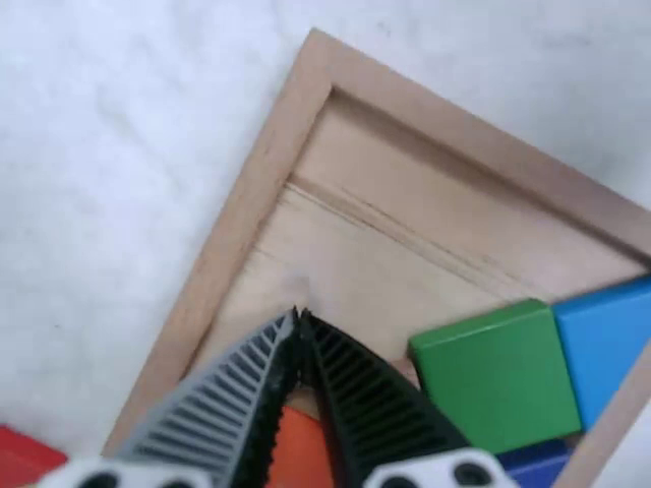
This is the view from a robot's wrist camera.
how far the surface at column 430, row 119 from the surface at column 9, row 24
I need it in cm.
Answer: 10.7
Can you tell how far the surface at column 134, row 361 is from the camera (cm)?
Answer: 12.7
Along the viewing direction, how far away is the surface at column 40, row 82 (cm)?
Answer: 11.5
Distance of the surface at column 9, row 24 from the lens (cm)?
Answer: 11.3
